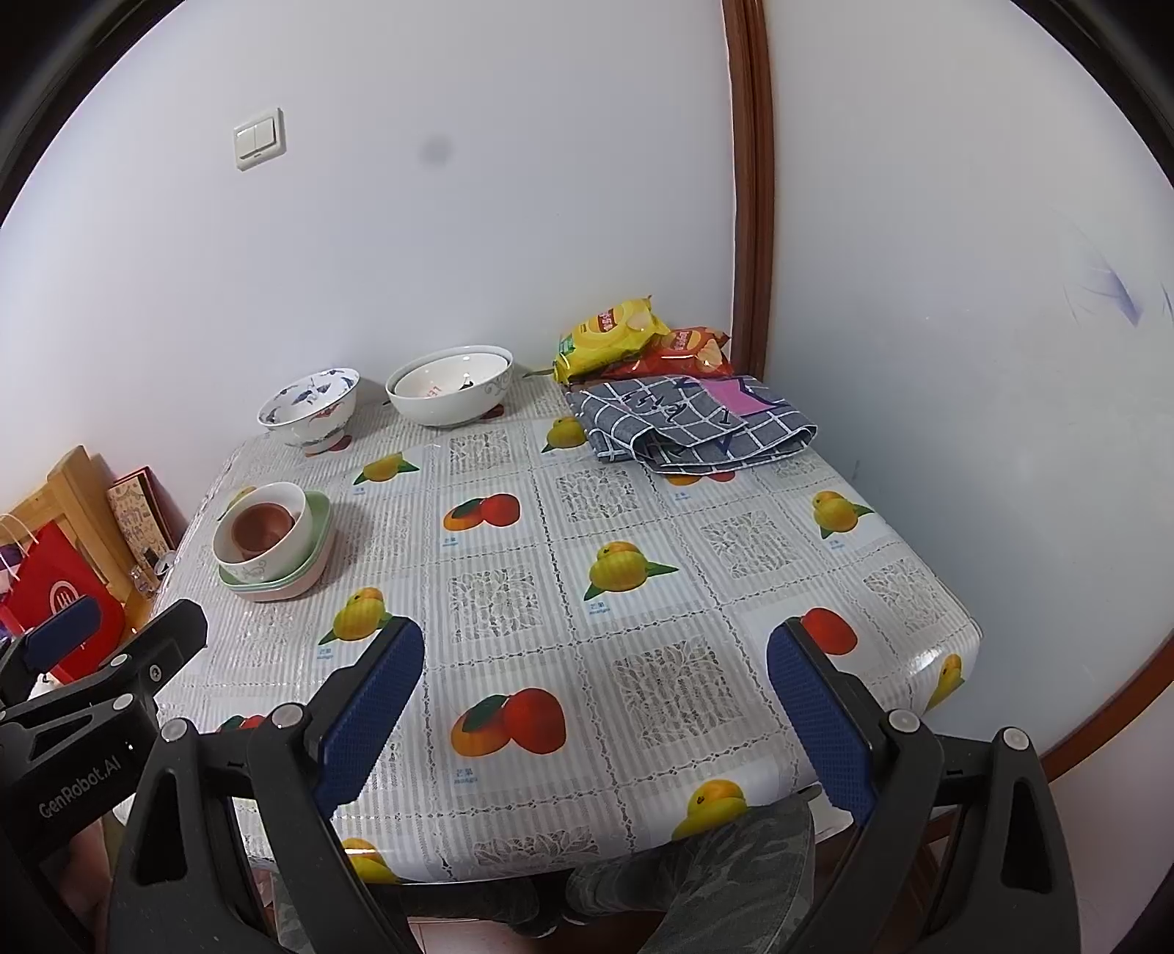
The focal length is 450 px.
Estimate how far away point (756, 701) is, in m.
0.297
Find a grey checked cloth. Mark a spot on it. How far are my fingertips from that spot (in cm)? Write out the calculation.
Where the fingertips would meet: at (600, 625), depth ≈ 12.9 cm
Grey checked cloth: at (679, 425), depth ≈ 54.2 cm
Forward = object depth - fingertip depth = 54.2 - 12.9 = 41.3 cm
Right of the fingertips ≈ 10.0 cm
Down from the fingertips ≈ -12.7 cm
Total distance = √(forward² + right² + down²) = √(41.3² + 10.0² + (-12.7)²) = 44.4 cm
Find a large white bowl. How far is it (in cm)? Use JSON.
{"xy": [279, 561], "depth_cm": 35.0}
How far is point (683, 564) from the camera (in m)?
0.409
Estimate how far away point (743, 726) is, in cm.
28.2
